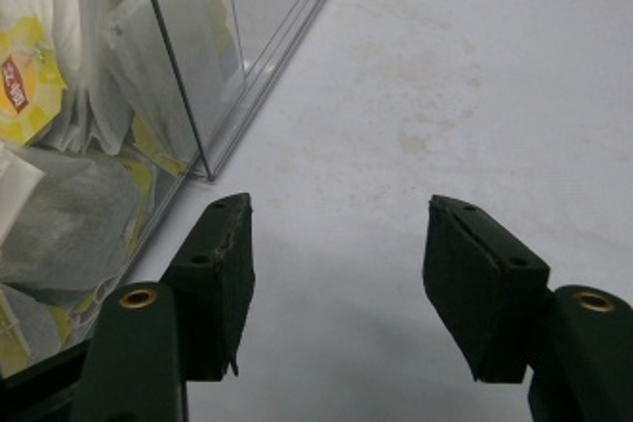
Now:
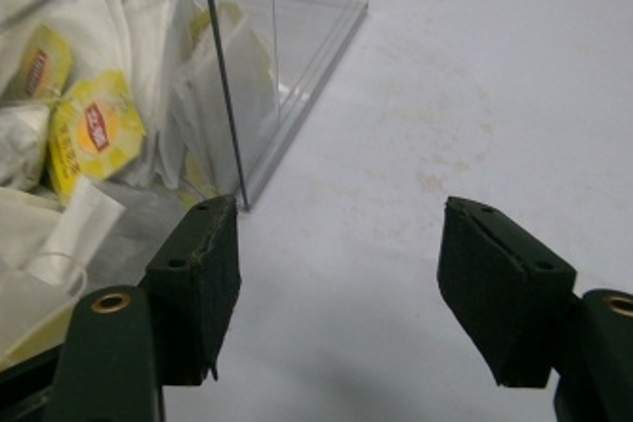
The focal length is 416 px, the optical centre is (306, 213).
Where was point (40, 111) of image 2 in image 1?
out of view
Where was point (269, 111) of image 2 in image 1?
[232, 73]
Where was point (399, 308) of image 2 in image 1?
[379, 279]
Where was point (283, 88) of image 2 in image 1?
[250, 51]
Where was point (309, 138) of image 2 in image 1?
[281, 102]
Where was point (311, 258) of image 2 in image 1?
[282, 230]
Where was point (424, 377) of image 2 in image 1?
[406, 353]
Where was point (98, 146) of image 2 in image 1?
[16, 106]
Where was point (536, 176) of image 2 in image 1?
[528, 131]
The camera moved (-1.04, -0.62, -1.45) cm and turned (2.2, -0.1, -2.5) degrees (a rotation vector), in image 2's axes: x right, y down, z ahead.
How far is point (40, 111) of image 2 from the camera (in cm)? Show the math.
In image 1: out of view, so can't triangulate
Depth by eye ~ 12.0 cm
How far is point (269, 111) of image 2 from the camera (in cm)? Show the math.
In image 1: (232, 73)
Lens distortion: small
Corrected for the turn = (232, 73) rotated by (-2.2, 0.1, 2.5) degrees = (239, 88)
Disparity in x = 239 - 269 = -30 px
Pixels from centre = 239 - 306 = -67 px
Depth = (focal length * move right - pixels from centre * move ahead) / disparity = (416 * (-1.04) - (-67) * (-1.45)) / (-30) = (-432.64 - 97.15) / (-30) = -529.79 / (-30) = 17.7 cm
